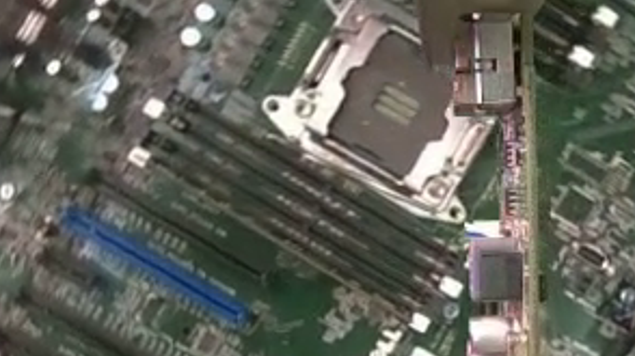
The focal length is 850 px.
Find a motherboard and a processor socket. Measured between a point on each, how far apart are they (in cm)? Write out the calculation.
Motherboard: pixel (184, 318), depth ~ 38.1 cm
Processor socket: pixel (368, 108), depth ~ 37.8 cm
Offset across the image ~ 12.5 cm
Depth offset = 38.1 - 37.8 = 0.3 cm
Straight-line distance = sqrt(offset across the image**2 + depth offset**2) = sqrt(12.5**2 + 0.3**2) = 12.5 cm
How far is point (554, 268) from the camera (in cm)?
38.6
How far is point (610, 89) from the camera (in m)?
0.384
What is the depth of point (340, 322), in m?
0.383
